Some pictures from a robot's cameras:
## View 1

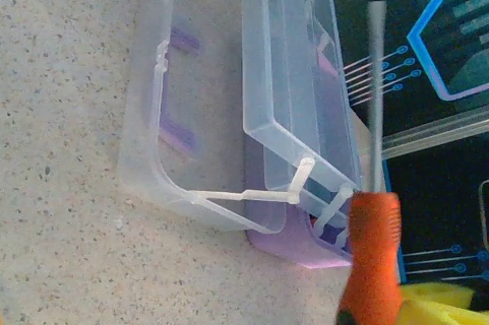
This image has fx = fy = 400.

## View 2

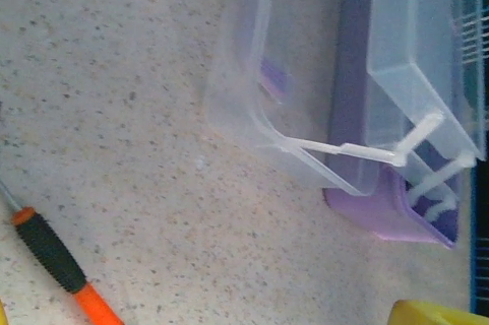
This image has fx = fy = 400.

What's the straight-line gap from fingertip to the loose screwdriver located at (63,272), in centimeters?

roughly 10.7 centimeters

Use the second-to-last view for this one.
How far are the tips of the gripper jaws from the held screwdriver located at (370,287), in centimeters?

roughly 11.4 centimeters

